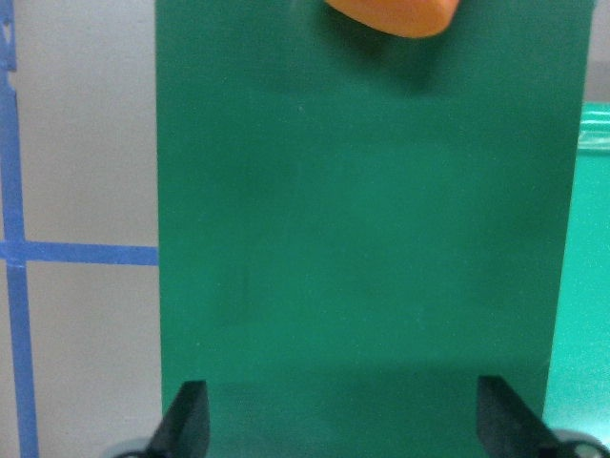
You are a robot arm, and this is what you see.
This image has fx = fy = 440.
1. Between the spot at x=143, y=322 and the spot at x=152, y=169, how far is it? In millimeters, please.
It comes to 81mm.
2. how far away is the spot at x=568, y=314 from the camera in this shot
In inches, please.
Roughly 9.5in from the viewpoint.
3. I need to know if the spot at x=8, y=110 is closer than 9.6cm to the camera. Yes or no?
no
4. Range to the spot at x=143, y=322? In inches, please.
Roughly 9.3in from the viewpoint.
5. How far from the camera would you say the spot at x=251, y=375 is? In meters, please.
I'd estimate 0.170m.
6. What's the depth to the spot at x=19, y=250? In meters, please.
About 0.227m from the camera.
